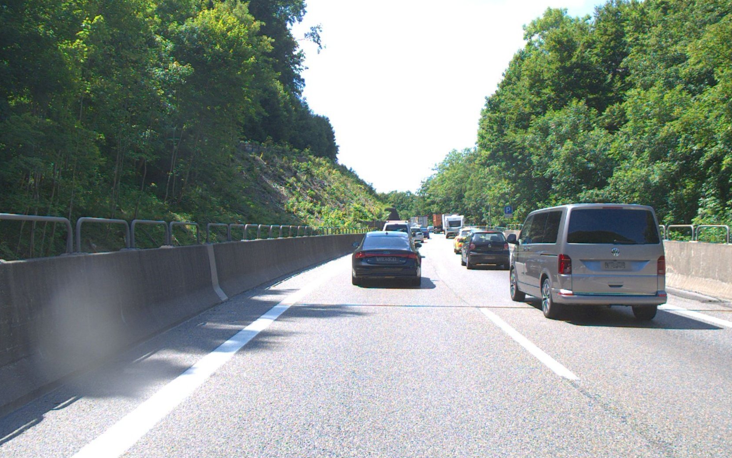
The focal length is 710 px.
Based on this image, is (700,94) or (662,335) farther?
(700,94)

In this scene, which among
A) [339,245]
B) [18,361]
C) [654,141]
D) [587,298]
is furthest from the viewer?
[339,245]

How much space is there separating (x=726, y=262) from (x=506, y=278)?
268 inches

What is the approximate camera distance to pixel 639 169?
33.8m

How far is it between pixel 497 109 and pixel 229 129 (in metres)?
26.9

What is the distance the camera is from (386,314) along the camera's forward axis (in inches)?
502

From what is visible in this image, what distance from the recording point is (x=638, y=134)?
35.4 meters

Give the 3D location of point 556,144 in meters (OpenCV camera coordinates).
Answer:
(14.02, -5.96, 52.44)

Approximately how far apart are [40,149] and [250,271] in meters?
15.7

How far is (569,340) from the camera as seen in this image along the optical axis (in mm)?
9911

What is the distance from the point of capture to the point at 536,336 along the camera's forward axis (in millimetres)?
10203

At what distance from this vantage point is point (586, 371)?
787cm

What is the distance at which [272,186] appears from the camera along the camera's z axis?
78509 mm

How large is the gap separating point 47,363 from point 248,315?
5.92m

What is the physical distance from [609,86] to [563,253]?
1922 inches

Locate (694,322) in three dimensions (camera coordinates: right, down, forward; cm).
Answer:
(556, 150, 1208)

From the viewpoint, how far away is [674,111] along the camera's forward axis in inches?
1131

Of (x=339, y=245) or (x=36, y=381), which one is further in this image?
(x=339, y=245)

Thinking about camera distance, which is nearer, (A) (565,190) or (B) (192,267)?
(B) (192,267)

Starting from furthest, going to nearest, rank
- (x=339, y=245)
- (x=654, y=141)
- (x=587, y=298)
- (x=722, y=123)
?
(x=339, y=245) → (x=654, y=141) → (x=722, y=123) → (x=587, y=298)

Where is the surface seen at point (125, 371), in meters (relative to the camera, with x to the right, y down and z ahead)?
(-2.54, 1.43, 7.45)

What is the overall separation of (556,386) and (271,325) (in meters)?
5.31

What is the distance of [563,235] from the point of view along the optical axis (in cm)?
1172
